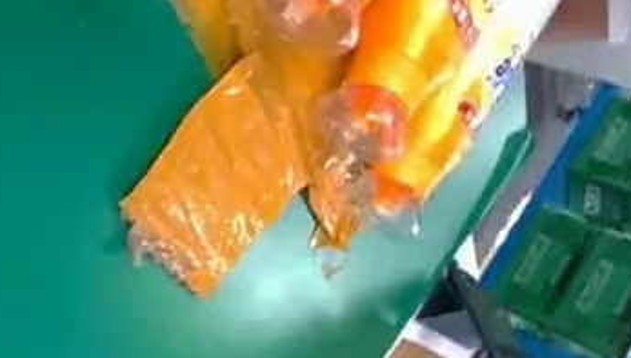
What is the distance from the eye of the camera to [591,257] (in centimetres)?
255.0

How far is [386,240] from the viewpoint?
0.716m

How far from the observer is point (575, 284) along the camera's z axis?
251.6cm

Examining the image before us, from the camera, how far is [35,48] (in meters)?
0.345

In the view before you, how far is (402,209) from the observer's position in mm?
577

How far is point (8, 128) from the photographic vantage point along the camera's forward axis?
0.345 meters

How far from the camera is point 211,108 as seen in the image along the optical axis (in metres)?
0.445
